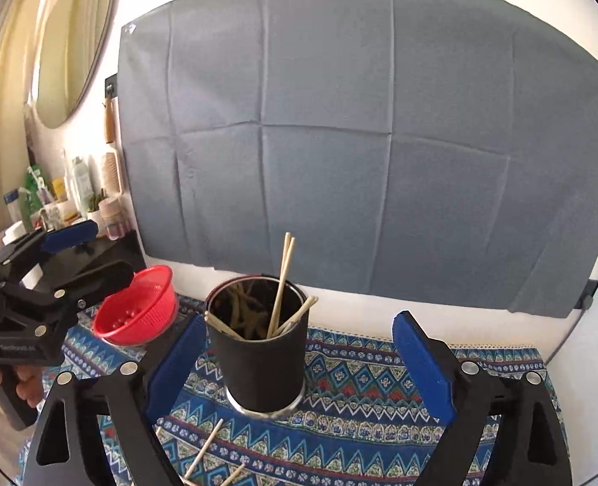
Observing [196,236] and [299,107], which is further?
[196,236]

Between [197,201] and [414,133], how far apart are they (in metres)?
0.417

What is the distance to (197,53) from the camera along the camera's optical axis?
348 mm

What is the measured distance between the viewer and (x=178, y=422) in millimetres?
254

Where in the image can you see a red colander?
(136,306)

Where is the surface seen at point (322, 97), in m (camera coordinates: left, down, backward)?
(-0.037, -0.221, -0.346)

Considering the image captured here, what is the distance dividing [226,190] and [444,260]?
422mm

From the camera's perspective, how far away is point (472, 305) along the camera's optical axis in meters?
0.439

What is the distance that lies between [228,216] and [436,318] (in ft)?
1.502

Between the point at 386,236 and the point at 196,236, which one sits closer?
the point at 386,236

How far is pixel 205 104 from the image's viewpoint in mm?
392

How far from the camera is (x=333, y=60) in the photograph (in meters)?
0.315

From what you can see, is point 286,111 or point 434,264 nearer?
point 286,111

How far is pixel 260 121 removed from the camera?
385 mm

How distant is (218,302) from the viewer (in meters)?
0.267

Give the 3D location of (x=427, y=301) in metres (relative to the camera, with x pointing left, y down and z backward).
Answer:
(-0.260, 0.118, -0.464)

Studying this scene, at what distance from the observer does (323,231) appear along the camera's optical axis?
0.449 meters

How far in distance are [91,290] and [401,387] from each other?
38.9 cm

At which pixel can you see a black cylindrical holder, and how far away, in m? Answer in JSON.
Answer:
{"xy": [262, 364], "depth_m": 0.223}

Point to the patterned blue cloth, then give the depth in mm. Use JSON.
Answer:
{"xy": [359, 419], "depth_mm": 275}
